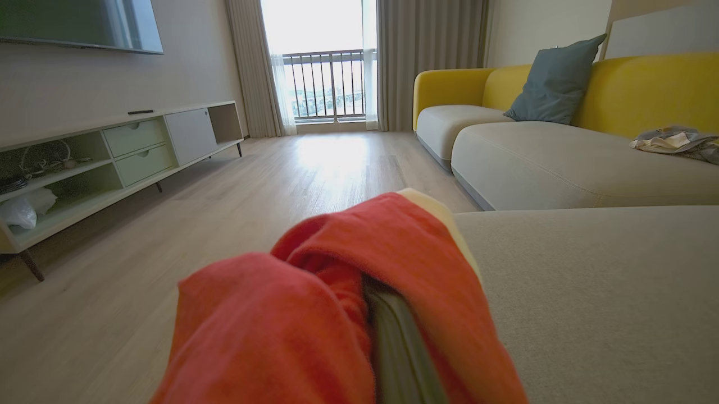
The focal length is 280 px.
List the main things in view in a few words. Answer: Sofa, cushion, red cloth, TV, low cabinet, curtains
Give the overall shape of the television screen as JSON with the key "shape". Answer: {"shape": "rectangular"}
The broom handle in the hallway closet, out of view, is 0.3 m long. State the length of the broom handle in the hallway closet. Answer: 0.3 m
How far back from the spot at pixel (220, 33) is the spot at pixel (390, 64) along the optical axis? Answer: 0.45 metres
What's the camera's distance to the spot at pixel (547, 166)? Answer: 0.82 metres
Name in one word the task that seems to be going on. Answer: Tidying
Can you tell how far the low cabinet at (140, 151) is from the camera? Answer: 1.47 metres
